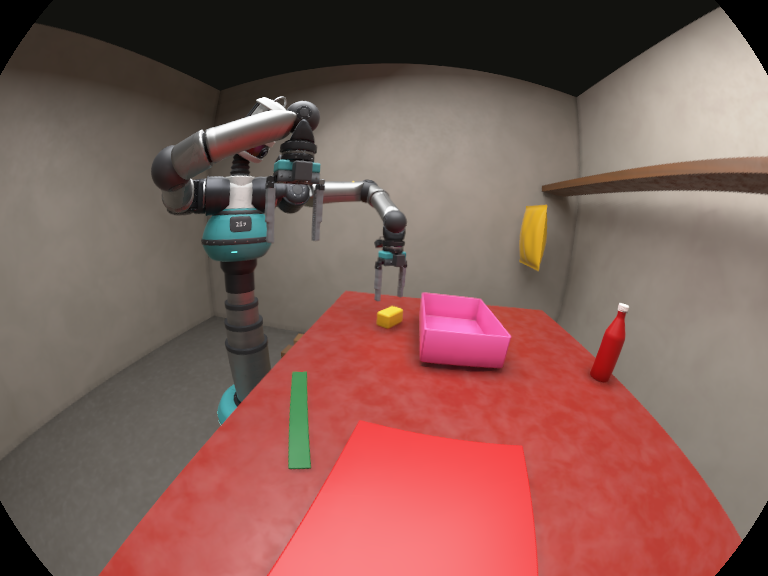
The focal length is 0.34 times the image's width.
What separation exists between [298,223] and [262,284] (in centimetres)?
68.8

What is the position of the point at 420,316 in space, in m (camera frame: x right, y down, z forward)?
(0.120, 0.093, 0.859)

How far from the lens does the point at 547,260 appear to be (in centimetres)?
192.0

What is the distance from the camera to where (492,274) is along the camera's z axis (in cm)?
201.8

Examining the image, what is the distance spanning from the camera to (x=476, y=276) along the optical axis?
2.040m

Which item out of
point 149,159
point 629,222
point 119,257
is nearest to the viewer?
point 629,222

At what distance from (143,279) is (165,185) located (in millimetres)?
1941

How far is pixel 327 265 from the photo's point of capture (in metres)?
2.174

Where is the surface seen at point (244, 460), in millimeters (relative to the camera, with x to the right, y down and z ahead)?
(-215, 265, 307)

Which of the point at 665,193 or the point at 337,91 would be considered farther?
the point at 337,91

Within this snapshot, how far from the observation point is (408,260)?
207.8 cm

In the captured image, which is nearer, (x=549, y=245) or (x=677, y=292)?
(x=677, y=292)

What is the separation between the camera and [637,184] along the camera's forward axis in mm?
795

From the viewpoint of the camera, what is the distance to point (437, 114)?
173.9 centimetres

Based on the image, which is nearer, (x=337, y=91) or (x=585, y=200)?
(x=585, y=200)

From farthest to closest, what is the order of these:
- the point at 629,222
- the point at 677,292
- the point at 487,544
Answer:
the point at 629,222, the point at 677,292, the point at 487,544

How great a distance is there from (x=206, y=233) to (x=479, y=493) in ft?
2.877

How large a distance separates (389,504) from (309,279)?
209.8cm

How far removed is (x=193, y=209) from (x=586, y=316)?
7.703ft

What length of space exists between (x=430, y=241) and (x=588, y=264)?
1.297 m

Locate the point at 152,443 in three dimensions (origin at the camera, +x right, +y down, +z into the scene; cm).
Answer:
(-121.6, 81.7, 83.2)

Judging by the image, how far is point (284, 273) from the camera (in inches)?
88.38

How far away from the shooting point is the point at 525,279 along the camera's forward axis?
1988mm
